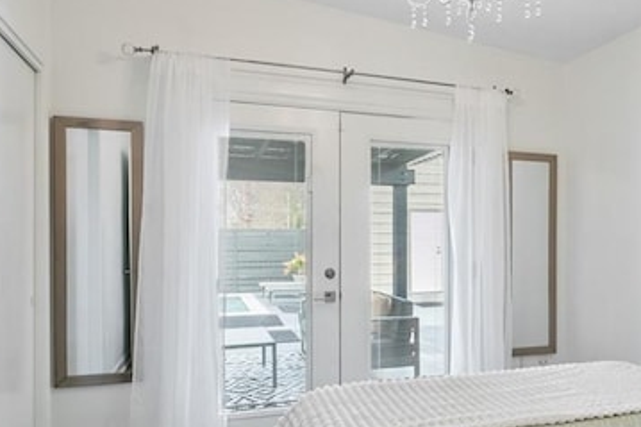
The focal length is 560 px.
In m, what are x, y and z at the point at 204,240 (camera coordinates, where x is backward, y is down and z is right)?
(-3.29, 0.15, -0.63)

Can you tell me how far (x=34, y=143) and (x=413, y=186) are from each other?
2175 millimetres

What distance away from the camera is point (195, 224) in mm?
3260

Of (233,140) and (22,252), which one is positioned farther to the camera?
(233,140)

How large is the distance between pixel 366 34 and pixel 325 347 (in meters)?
2.03

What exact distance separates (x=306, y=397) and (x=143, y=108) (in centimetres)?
210

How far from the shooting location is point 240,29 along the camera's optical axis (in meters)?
3.52

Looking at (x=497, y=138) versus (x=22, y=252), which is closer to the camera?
(x=22, y=252)

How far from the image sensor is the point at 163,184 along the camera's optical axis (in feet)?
10.7

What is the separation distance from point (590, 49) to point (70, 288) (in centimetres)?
356

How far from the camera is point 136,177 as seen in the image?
133 inches

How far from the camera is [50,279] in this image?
322 centimetres

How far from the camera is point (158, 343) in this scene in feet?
10.6

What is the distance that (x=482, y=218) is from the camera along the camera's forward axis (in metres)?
3.66

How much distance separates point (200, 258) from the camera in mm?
3265

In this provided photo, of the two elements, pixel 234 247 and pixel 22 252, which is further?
pixel 234 247

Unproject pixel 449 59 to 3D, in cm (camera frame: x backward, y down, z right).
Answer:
(-382, -106, 89)

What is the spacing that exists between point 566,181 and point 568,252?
527mm

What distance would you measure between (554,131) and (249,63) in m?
2.23

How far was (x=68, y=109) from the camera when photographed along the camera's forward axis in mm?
3332

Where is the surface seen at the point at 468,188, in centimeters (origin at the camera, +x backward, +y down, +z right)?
(-368, -17, 100)
